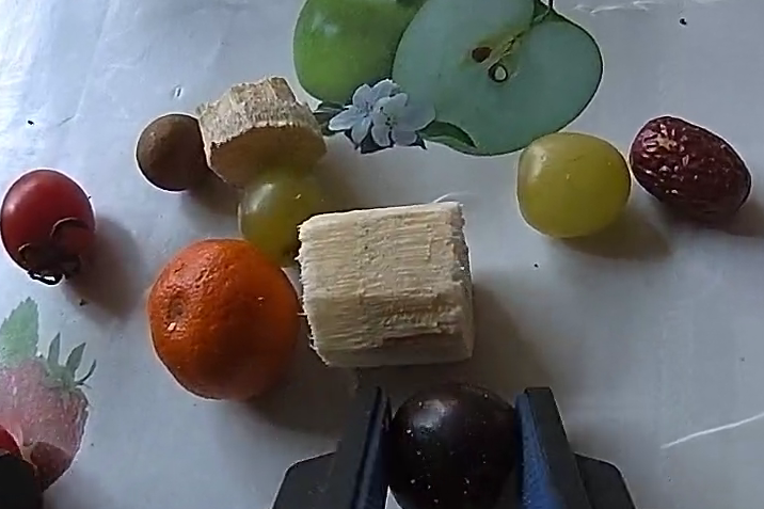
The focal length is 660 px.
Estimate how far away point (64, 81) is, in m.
0.208
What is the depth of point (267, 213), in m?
0.151
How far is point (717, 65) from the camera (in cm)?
16.9
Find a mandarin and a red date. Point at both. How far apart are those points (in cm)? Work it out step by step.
Mandarin: at (223, 320), depth ≈ 12.9 cm
Red date: at (689, 168), depth ≈ 14.1 cm
Offset in the image plane ≈ 10.6 cm
Depth offset = 14.1 − 12.9 = 1.2 cm
Total distance = √(offset in the image plane² + depth offset²) = √(10.6² + 1.2²) = 10.7 cm
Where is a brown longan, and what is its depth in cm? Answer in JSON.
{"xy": [172, 149], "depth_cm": 16.7}
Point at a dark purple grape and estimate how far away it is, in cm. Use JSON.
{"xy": [455, 480], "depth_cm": 11.3}
